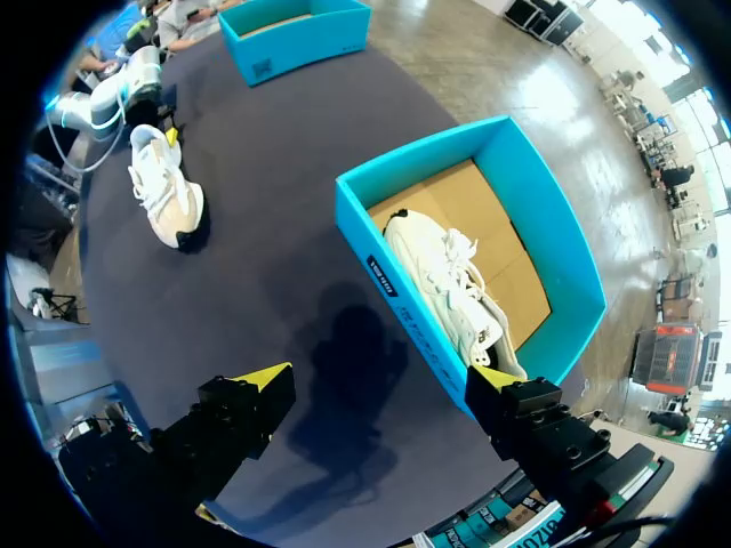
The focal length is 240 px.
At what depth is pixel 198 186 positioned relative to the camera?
301mm

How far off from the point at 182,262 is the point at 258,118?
30.3 cm

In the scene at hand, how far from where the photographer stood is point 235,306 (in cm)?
31.8

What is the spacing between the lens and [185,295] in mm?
301

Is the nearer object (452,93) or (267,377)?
(267,377)

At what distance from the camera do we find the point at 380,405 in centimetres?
34.5

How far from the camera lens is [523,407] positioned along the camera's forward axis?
0.06 m

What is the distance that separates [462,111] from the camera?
1.36 m

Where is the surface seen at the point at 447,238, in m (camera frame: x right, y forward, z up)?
(0.086, 0.307, 0.056)

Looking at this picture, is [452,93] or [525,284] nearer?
[525,284]

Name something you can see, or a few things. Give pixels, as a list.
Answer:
- sneaker [166, 190]

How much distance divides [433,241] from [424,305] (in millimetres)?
111

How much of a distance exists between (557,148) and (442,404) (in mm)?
2428

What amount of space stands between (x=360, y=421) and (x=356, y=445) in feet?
0.17

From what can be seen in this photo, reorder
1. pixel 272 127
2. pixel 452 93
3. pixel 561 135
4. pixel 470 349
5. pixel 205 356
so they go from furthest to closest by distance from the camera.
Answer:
1. pixel 561 135
2. pixel 452 93
3. pixel 272 127
4. pixel 205 356
5. pixel 470 349

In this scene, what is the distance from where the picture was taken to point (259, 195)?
0.34 meters

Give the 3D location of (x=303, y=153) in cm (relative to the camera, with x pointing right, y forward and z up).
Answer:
(-13.4, 35.3, 21.6)

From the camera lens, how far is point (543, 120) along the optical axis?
1.55 meters
